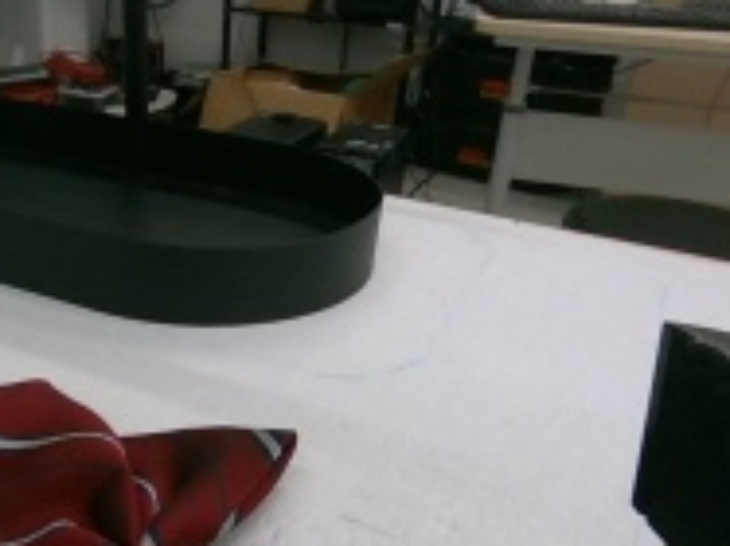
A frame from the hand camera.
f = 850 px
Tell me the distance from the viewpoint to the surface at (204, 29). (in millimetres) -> approximately 3541 millimetres
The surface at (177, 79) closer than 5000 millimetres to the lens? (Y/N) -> Y
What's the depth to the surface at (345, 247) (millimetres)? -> approximately 317 millimetres
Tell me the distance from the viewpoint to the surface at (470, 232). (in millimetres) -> approximately 428 millimetres
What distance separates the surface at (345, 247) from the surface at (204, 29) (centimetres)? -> approximately 344.1 centimetres
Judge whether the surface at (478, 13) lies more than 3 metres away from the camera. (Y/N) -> N
